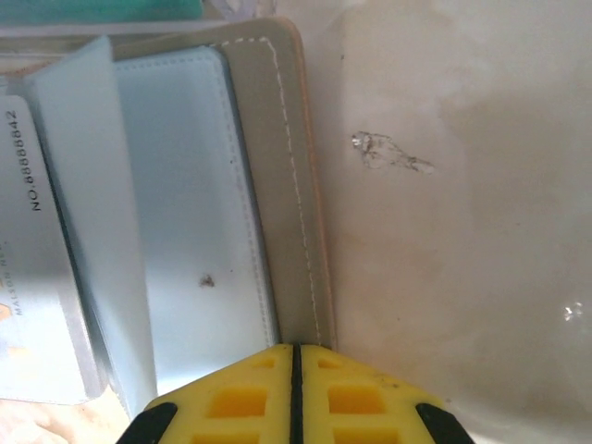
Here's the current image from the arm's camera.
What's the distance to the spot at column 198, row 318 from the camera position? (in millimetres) 90 mm
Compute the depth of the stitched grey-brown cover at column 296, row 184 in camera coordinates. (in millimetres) 73 mm
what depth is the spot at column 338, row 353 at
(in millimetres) 84 mm
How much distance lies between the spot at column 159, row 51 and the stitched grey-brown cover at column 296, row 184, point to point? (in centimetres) 3.7 cm
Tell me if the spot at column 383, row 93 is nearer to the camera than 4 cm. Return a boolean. false
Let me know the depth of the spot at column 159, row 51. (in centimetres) 7.0 cm
